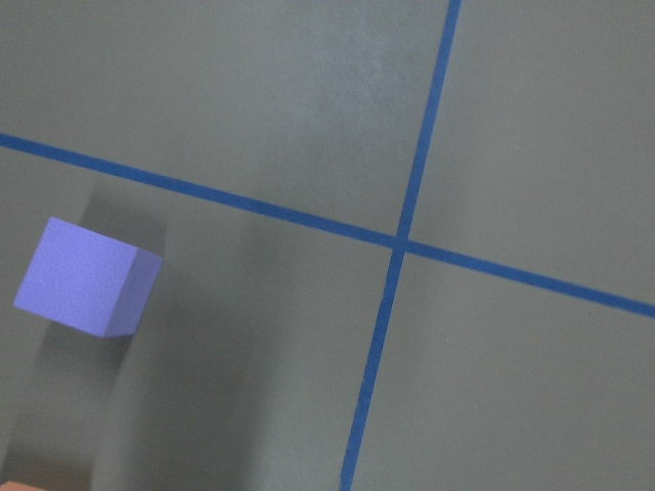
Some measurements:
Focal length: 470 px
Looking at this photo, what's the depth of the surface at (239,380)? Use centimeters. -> That's 36.3 cm.
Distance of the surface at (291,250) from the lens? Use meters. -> The camera is 0.379 m from the surface at (291,250).
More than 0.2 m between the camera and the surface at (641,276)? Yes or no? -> yes
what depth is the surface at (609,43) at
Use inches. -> Its depth is about 16.6 in.
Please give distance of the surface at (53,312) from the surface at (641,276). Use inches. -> I get 17.8 in.
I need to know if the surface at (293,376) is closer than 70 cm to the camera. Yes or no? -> yes
